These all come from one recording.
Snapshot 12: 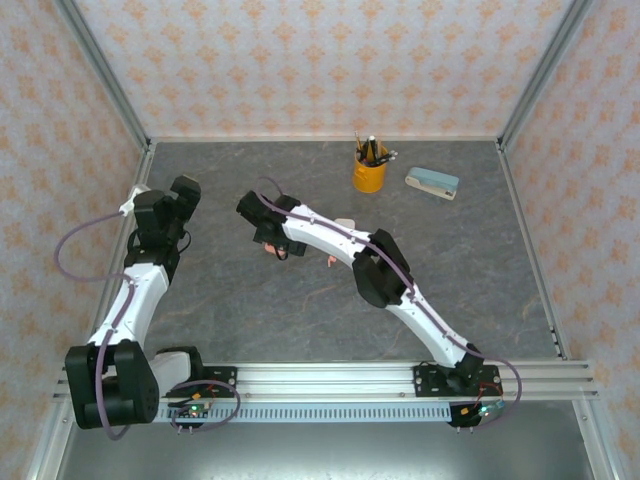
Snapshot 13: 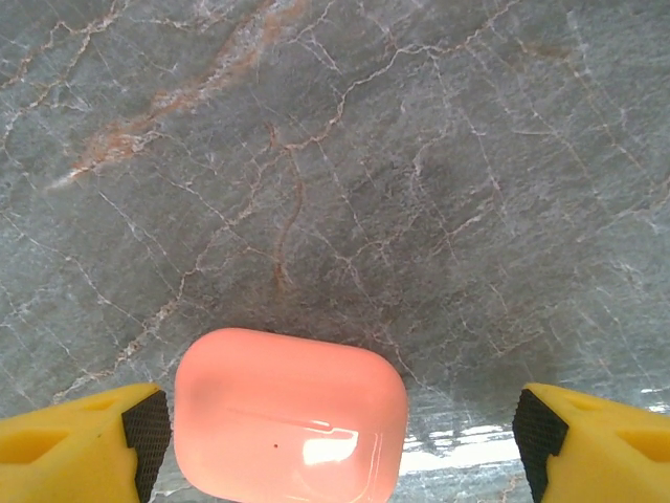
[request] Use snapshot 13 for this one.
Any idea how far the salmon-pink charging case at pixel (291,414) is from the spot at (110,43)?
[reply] About 4.4in
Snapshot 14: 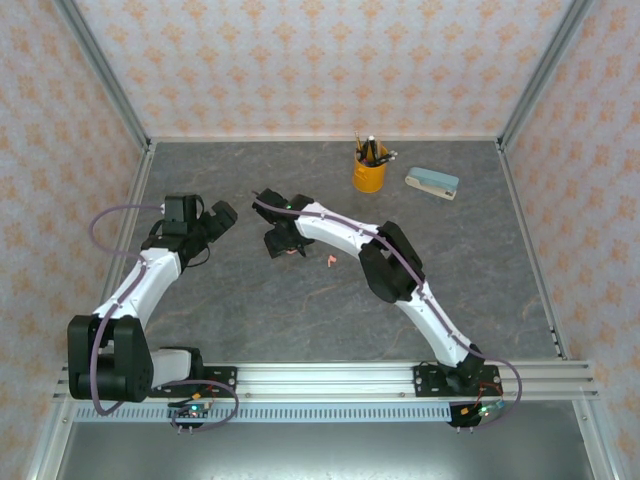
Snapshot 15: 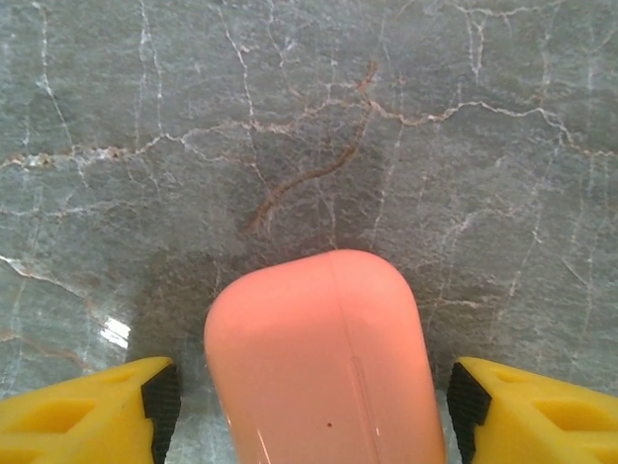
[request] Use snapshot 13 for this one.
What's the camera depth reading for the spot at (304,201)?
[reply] About 4.4in
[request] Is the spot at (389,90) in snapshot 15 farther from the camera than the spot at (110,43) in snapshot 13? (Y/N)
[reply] N
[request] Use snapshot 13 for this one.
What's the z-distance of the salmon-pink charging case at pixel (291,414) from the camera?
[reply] About 3.8in
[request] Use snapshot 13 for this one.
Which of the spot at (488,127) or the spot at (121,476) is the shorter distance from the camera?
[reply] The spot at (121,476)
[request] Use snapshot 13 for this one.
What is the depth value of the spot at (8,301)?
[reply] About 5.0in
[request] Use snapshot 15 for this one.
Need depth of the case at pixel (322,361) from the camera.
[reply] About 3.0in
